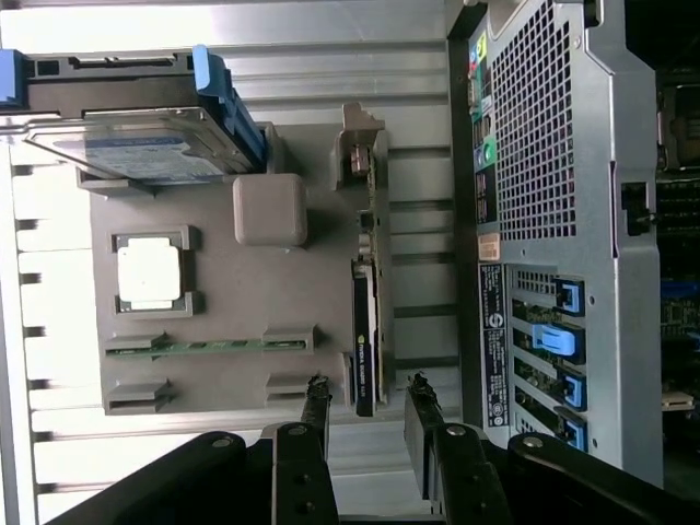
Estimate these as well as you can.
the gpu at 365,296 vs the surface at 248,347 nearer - the gpu at 365,296
